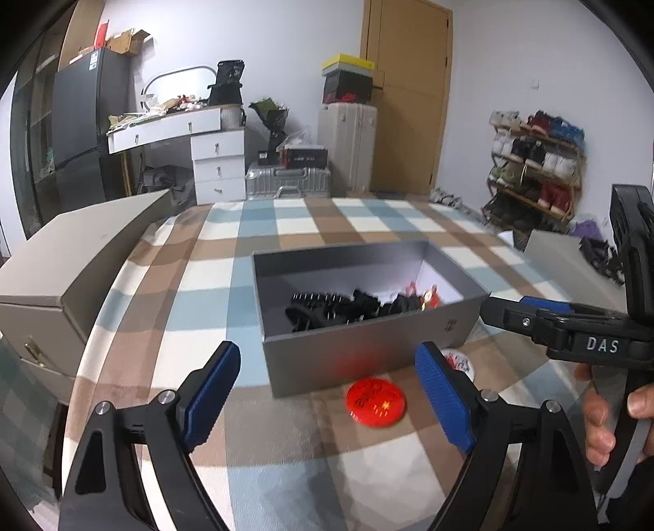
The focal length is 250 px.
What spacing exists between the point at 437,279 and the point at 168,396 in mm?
249

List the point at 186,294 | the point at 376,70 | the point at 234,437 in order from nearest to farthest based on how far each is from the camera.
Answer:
the point at 234,437
the point at 186,294
the point at 376,70

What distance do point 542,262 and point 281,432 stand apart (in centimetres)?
55.6

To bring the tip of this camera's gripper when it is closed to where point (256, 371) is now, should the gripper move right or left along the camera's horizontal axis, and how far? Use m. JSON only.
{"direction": "left", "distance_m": 0.055}

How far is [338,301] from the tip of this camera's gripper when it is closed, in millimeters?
70

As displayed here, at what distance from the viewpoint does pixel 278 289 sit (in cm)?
22.5

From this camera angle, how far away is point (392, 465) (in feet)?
0.411

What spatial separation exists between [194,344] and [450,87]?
2674mm

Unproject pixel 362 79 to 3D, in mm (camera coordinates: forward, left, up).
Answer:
(1266, -229, 1318)

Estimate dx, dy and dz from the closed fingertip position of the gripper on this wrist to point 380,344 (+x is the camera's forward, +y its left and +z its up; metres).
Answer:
(0.030, -0.035, -0.009)

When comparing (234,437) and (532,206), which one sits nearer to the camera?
(234,437)

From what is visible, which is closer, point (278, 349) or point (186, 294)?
point (278, 349)

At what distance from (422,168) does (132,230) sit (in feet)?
7.850

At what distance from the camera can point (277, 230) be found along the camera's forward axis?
0.388 m

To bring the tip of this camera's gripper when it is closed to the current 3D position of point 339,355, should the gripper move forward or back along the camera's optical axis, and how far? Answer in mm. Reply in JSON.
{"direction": "forward", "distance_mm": 23}

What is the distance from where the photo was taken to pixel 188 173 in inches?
60.30

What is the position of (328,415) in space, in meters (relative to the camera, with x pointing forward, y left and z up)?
(0.156, 0.000, -0.094)

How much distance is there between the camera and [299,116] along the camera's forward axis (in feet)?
5.250

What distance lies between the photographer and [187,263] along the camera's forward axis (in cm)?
29.3

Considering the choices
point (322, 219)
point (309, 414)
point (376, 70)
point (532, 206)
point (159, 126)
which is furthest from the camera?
point (376, 70)

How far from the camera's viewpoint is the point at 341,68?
117.9 centimetres

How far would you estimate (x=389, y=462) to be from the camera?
0.417 feet

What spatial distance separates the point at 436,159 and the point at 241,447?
2590 millimetres

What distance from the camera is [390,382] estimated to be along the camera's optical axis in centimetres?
18.1

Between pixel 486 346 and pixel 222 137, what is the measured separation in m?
1.587

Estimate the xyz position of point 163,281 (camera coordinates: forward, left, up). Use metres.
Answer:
(0.258, 0.198, -0.003)
